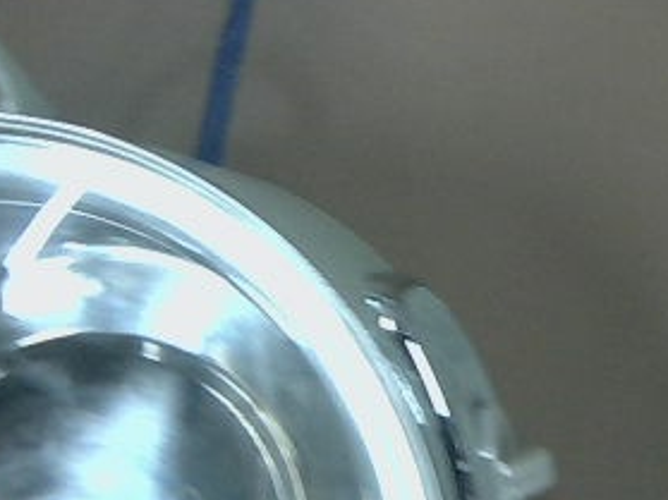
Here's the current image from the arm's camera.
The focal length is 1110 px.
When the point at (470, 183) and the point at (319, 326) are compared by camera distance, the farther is the point at (470, 183).
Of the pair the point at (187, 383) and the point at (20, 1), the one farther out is the point at (20, 1).
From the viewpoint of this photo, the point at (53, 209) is thirty centimetres away.
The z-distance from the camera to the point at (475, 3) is thirty-nine centimetres.
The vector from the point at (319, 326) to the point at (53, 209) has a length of eight centimetres.
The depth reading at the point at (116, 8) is forty-one centimetres.
